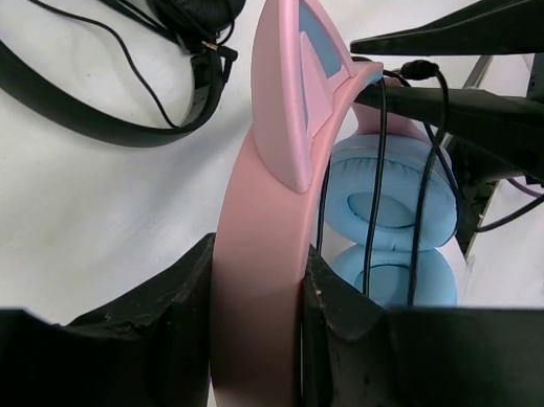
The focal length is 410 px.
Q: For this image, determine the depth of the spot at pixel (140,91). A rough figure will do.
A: 27cm
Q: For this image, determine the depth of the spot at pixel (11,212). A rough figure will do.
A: 22cm
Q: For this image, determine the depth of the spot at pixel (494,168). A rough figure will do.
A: 47cm
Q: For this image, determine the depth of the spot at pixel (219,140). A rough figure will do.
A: 30cm
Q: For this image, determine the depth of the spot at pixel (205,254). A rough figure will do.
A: 12cm
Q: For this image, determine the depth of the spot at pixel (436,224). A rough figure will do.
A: 22cm
